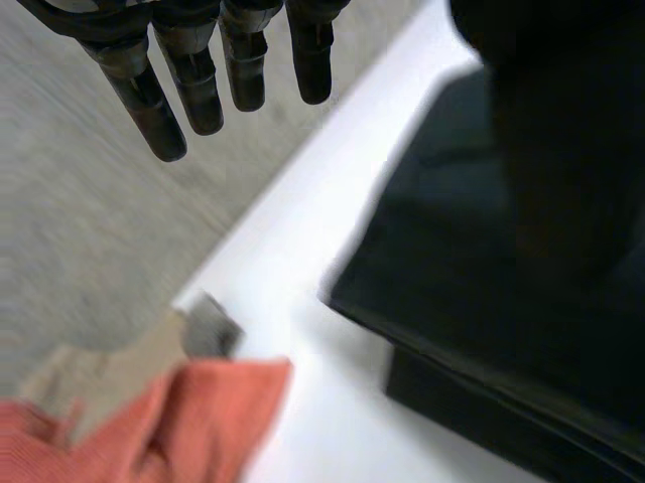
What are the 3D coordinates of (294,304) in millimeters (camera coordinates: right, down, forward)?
(-26, 53, 353)

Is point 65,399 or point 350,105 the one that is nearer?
point 65,399

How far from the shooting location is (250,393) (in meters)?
0.290

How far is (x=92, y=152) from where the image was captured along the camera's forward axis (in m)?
0.554

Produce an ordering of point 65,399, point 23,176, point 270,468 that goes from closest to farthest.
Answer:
point 270,468
point 65,399
point 23,176

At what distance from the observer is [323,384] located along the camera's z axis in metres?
0.263

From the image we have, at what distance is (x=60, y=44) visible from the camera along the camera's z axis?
52.1 centimetres

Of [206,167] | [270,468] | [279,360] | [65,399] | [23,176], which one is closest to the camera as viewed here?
[270,468]

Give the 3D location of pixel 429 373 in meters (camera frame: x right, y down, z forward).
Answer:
(0.057, 0.070, 0.213)

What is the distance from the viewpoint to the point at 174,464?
26.0 cm

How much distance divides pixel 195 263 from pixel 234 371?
365mm

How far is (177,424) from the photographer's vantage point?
288 mm

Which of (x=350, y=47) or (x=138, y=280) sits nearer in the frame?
(x=138, y=280)

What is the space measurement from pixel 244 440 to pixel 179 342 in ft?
0.414

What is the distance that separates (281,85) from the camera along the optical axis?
66.9 centimetres

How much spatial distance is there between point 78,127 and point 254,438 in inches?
19.63

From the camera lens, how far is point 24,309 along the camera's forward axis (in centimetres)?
54.1

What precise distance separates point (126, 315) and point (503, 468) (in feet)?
1.902

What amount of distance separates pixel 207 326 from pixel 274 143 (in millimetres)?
404

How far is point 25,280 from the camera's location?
1.762ft

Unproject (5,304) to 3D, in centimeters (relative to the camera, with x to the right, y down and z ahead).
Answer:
(-43.0, 8.1, 53.0)

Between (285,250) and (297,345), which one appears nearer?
(297,345)

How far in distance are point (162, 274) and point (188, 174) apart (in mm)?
162
